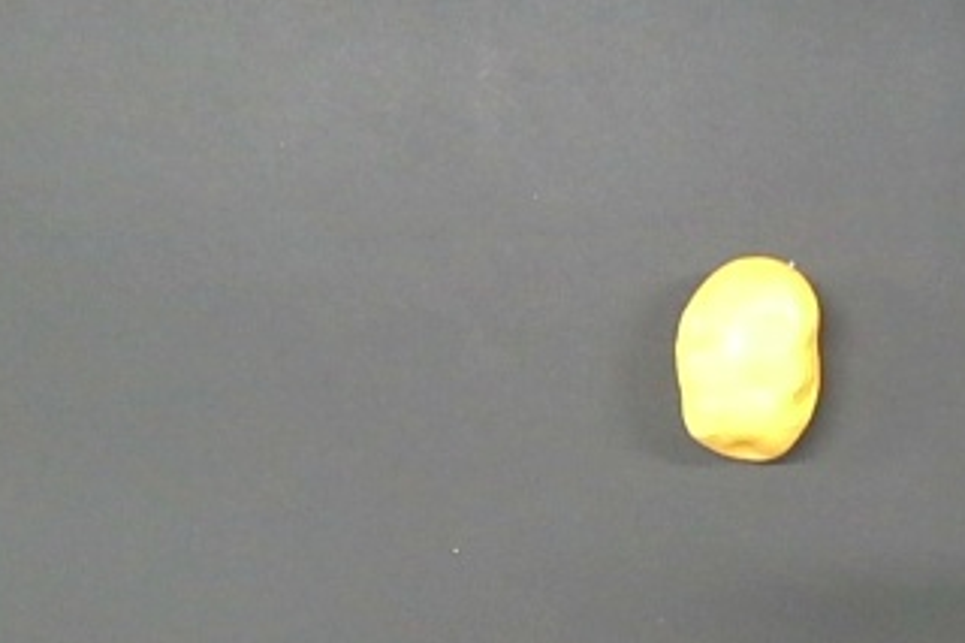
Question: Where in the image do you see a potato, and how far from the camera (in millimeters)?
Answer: (752, 360), 526 mm

